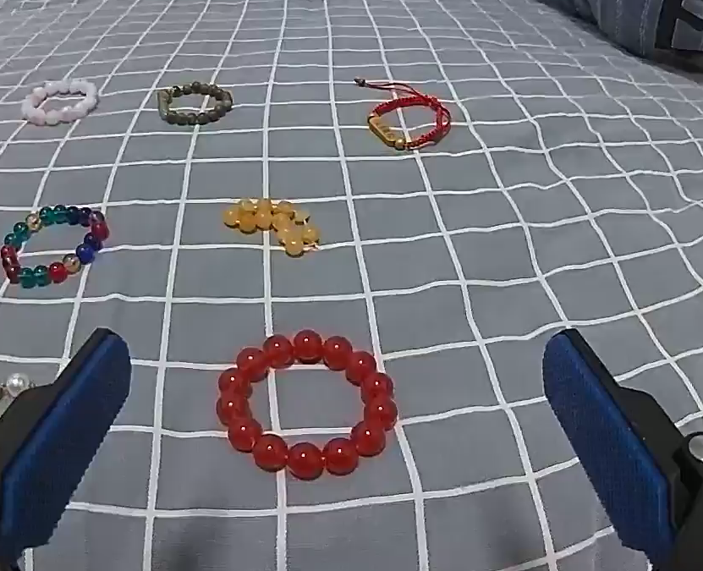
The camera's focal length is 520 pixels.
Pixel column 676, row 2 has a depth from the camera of 401 mm.
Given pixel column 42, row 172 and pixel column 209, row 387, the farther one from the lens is pixel column 42, row 172.
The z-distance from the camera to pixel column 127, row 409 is 204 mm.
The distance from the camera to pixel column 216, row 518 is 176 mm.
